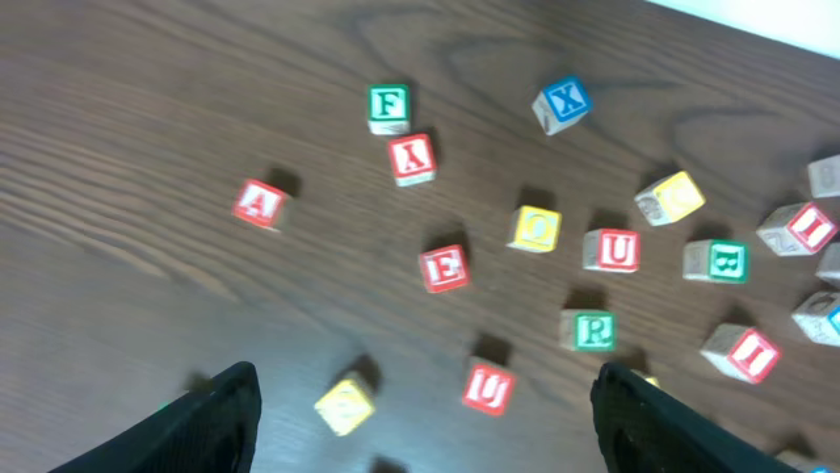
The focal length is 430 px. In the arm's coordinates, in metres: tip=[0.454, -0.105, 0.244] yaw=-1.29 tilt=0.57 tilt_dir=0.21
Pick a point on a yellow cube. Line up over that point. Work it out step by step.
Yellow cube: at (345, 407)
Going straight down, the gripper lands at: (407, 315)
Error right in the picture: about -0.044 m
Error up in the picture: about -0.064 m
Picture right, in the arm's axes = (cos(yaw), sin(yaw)) = (cos(-1.29), sin(-1.29)) = (0.277, -0.961)
Picture up, in the arm's axes = (-sin(yaw), cos(yaw)) = (0.961, 0.277)
Move = error right * picture right + error up * picture up = -0.044 * (0.277, -0.961) + (-0.064) * (0.961, 0.277) = (-0.074, 0.025) m
Goal = tip + move = (0.454, -0.105) + (-0.074, 0.025) = (0.380, -0.080) m
Distance to move = sqrt((-0.074)^2 + 0.025^2) = 0.078 m
Lined up before moving (within 0.02 m)? 0.078 >= 0.02, so no
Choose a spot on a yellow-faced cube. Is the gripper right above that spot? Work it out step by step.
Yellow-faced cube: at (534, 231)
Going straight down, the gripper lands at: (407, 315)
Error right in the picture: about 0.095 m
Error up in the picture: about 0.064 m
Picture right, in the arm's axes = (cos(yaw), sin(yaw)) = (cos(-1.29), sin(-1.29)) = (0.277, -0.961)
Picture up, in the arm's axes = (-sin(yaw), cos(yaw)) = (0.961, 0.277)
Move = error right * picture right + error up * picture up = 0.095 * (0.277, -0.961) + 0.064 * (0.961, 0.277) = (0.088, -0.074) m
Goal = tip + move = (0.454, -0.105) + (0.088, -0.074) = (0.542, -0.179) m
Distance to move = sqrt(0.088^2 + (-0.074)^2) = 0.115 m
Lined up (within 0.02 m)? 0.115 >= 0.02, so no
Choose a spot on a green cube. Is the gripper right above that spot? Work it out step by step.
Green cube: at (389, 99)
Going straight down, the gripper lands at: (407, 315)
Error right in the picture: about -0.017 m
Error up in the picture: about 0.165 m
Picture right, in the arm's axes = (cos(yaw), sin(yaw)) = (cos(-1.29), sin(-1.29)) = (0.277, -0.961)
Picture up, in the arm's axes = (-sin(yaw), cos(yaw)) = (0.961, 0.277)
Move = error right * picture right + error up * picture up = -0.017 * (0.277, -0.961) + 0.165 * (0.961, 0.277) = (0.154, 0.062) m
Goal = tip + move = (0.454, -0.105) + (0.154, 0.062) = (0.608, -0.043) m
Distance to move = sqrt(0.154^2 + 0.062^2) = 0.166 m
Lined up (within 0.02 m)? 0.166 >= 0.02, so no
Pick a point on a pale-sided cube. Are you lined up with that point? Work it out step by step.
Pale-sided cube: at (739, 350)
Going straight down, the gripper lands at: (407, 315)
Error right in the picture: about 0.245 m
Error up in the picture: about -0.022 m
Picture right, in the arm's axes = (cos(yaw), sin(yaw)) = (cos(-1.29), sin(-1.29)) = (0.277, -0.961)
Picture up, in the arm's axes = (-sin(yaw), cos(yaw)) = (0.961, 0.277)
Move = error right * picture right + error up * picture up = 0.245 * (0.277, -0.961) + (-0.022) * (0.961, 0.277) = (0.047, -0.242) m
Goal = tip + move = (0.454, -0.105) + (0.047, -0.242) = (0.501, -0.347) m
Distance to move = sqrt(0.047^2 + (-0.242)^2) = 0.247 m
Lined up (within 0.02 m)? 0.247 >= 0.02, so no
